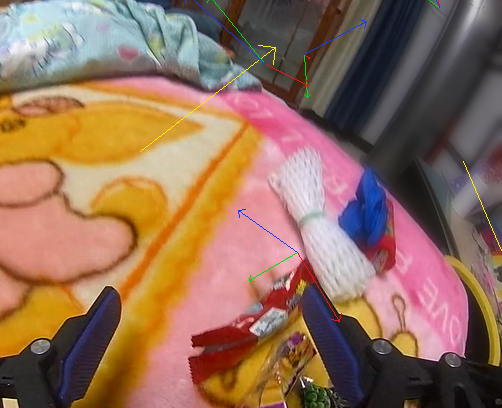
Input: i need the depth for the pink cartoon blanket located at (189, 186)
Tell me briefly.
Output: It's about 0.224 m away.
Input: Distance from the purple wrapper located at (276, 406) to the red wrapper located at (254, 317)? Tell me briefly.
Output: Somewhere around 0.053 m.
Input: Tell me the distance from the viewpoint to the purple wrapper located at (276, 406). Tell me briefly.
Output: It's roughly 0.111 m from the lens.
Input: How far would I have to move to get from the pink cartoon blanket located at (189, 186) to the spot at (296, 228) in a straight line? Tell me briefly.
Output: roughly 0.098 m
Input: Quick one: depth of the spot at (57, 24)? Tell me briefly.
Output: Maybe 0.261 m.
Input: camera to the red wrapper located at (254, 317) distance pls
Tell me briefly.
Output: Roughly 0.146 m from the viewpoint.
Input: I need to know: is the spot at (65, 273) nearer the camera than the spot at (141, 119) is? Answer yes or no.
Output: yes
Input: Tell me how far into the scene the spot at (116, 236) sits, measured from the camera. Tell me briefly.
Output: The spot at (116, 236) sits about 0.163 m away.
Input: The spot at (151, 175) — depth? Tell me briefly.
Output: Estimated at 0.216 m.
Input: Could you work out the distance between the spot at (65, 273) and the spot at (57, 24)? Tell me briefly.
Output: They're about 0.366 m apart.
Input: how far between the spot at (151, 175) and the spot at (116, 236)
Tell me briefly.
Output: About 0.069 m.
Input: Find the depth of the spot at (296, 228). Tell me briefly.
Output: 0.240 m from the camera.
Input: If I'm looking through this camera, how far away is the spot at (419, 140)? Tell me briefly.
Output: It's about 1.682 m away.
